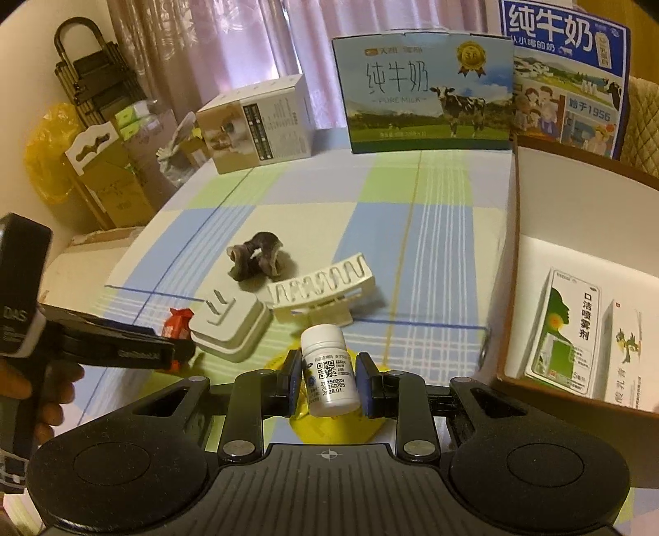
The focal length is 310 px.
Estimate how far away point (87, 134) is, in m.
0.968
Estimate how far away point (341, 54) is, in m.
0.356
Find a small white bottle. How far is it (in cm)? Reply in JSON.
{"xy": [333, 395], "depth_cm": 12.3}
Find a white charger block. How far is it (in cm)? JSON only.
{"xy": [227, 326], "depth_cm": 25.7}
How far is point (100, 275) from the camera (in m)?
0.918
